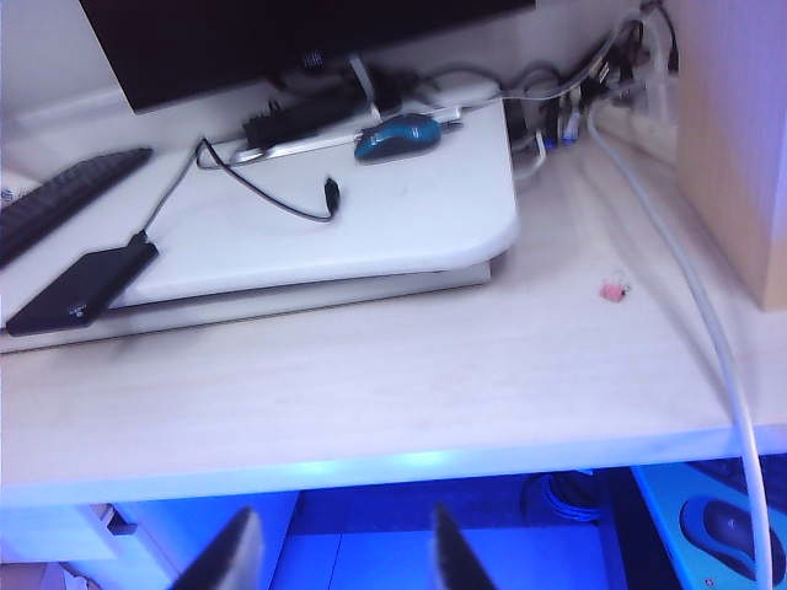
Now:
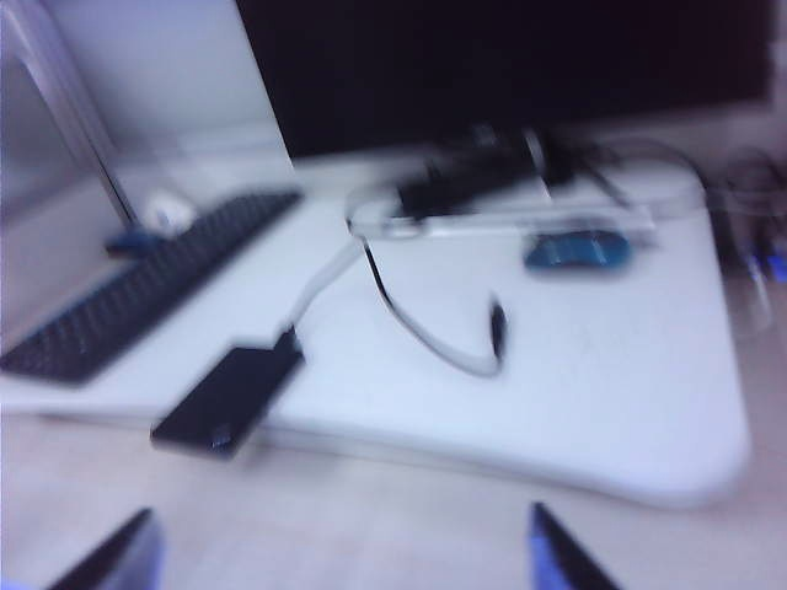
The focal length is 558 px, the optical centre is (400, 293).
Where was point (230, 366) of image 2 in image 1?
[82, 266]
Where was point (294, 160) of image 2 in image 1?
[138, 111]
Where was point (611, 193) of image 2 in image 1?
[429, 103]
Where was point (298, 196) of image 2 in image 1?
[146, 149]
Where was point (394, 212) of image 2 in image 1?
[240, 148]
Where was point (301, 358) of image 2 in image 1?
[154, 249]
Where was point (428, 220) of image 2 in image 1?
[273, 147]
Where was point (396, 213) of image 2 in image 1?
[243, 148]
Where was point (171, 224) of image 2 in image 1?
[14, 194]
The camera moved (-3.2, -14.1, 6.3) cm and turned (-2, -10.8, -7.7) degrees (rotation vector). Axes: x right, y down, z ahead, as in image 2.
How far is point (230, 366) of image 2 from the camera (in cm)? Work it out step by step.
In image 1: (82, 266)
Lens distortion: small
With the camera's turn undone = (82, 266) rotated by (2, 10.8, 7.7) degrees = (215, 217)
Disparity in y = 217 − 366 = -149 px
Pixels from centre = 217 − 293 = -76 px
Depth = (focal length × move down − pixels from centre × move ahead) / disparity = (558 × (-14.1) − (-76) × 6.3) / (-149) = (-7867.8 − (-478.8)) / (-149) = -7389 / (-149) = 49.6 cm
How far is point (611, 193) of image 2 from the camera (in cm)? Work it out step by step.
In image 1: (429, 103)
Lens distortion: small
With the camera's turn undone = (429, 103) rotated by (2, 10.8, 7.7) degrees = (566, 87)
Disparity in y = 87 − 193 = -106 px
Pixels from centre = 87 − 293 = -206 px
Depth = (focal length × move down − pixels from centre × move ahead) / disparity = (558 × (-14.1) − (-206) × 6.3) / (-106) = (-7867.8 − (-1297.8)) / (-106) = -6570 / (-106) = 62.0 cm
